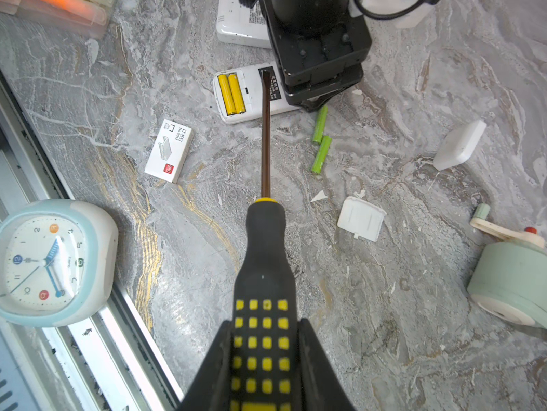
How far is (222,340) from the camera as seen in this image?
2.71 inches

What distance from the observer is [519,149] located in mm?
308

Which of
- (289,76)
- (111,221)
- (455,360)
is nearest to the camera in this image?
(289,76)

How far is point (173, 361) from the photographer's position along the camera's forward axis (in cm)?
22.4

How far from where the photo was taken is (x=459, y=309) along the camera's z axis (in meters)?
0.27

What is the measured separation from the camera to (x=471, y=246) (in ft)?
0.93

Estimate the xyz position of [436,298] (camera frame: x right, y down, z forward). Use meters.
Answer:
(0.183, 0.098, 0.270)

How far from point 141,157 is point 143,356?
0.626ft

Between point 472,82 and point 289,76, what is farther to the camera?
point 472,82

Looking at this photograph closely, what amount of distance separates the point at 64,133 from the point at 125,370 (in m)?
0.24

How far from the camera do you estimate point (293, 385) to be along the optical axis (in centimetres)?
6.3

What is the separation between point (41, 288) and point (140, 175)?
124mm

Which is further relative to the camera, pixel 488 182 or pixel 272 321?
pixel 488 182

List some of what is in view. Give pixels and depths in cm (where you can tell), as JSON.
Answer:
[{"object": "staple box", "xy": [168, 151], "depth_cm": 23.0}, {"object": "white battery cover", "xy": [361, 219], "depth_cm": 26.5}, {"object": "clock", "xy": [47, 261], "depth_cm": 19.1}, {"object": "black-and-yellow screwdriver handle", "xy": [263, 270]}, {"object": "small white block", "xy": [460, 144], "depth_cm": 26.2}, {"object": "white remote control", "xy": [255, 96], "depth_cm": 25.0}]

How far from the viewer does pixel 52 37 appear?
0.24m

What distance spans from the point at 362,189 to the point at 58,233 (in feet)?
1.01

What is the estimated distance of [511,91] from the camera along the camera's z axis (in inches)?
12.45

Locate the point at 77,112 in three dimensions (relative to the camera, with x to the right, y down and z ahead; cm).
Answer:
(-21.2, -9.4, 23.6)
